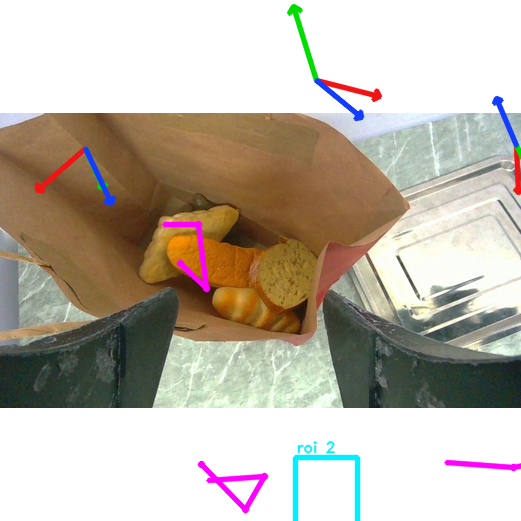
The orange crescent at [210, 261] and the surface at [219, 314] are 6.5 centimetres apart.
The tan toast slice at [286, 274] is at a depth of 32.0 centimetres.
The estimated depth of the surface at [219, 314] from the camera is 31.1 centimetres.
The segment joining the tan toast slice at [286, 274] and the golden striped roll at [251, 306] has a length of 5.6 centimetres.
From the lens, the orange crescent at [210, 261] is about 32.0 centimetres away.
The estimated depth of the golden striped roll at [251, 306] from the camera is 30.8 centimetres.
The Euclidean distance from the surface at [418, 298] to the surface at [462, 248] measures 11.1 centimetres.
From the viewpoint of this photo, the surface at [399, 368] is 6.7 centimetres away.
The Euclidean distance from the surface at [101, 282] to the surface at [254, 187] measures 18.7 centimetres.
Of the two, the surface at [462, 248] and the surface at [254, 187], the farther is the surface at [462, 248].
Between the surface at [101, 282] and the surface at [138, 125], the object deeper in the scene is the surface at [138, 125].
